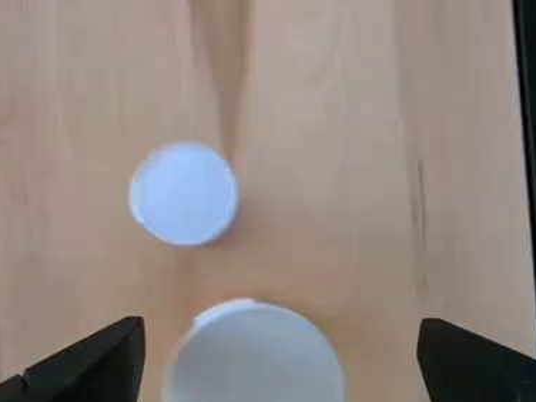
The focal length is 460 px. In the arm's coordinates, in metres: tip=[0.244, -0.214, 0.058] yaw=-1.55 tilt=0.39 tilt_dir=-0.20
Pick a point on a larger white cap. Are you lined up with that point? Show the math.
Larger white cap: pixel (254, 388)
Where the gripper would land: (281, 332)
Offset right in the image ≈ -0.008 m
Offset up in the image ≈ -0.015 m
Image right, in the arm's axes = (cos(yaw), sin(yaw)) = (cos(-1.55), sin(-1.55)) = (0.021, -1.000)
Image up, in the arm's axes = (-sin(yaw), cos(yaw)) = (1.000, 0.021)
Move = offset right * image right + offset up * image up = -0.008 * (0.021, -1.000) + (-0.015) * (1.000, 0.021) = (-0.015, 0.008) m
Target = tip + move = (0.244, -0.214) + (-0.015, 0.008) = (0.229, -0.206) m
Distance to move = sqrt((-0.015)^2 + 0.008^2) = 0.017 m
Lined up (within 0.02 m)? 0.017 < 0.02, so yes
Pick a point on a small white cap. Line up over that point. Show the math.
Small white cap: pixel (183, 193)
Where the gripper would land: (281, 332)
Offset right in the image ≈ -0.027 m
Offset up in the image ≈ 0.037 m
Image right, in the arm's axes = (cos(yaw), sin(yaw)) = (cos(-1.55), sin(-1.55)) = (0.021, -1.000)
Image up, in the arm's axes = (-sin(yaw), cos(yaw)) = (1.000, 0.021)
Move = offset right * image right + offset up * image up = -0.027 * (0.021, -1.000) + 0.037 * (1.000, 0.021) = (0.036, 0.028) m
Target = tip + move = (0.244, -0.214) + (0.036, 0.028) = (0.280, -0.186) m
Distance to move = sqrt(0.036^2 + 0.028^2) = 0.046 m
Lined up to begin with (within 0.02 m)? 0.046 >= 0.02, so no
